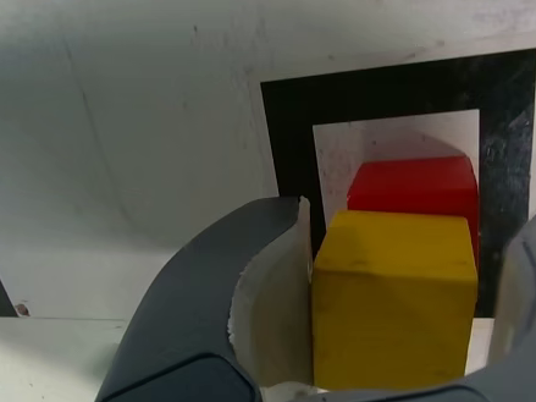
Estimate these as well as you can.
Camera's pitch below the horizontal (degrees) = 63
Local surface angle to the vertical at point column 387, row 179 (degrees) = 2
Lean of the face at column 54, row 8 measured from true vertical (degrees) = 90
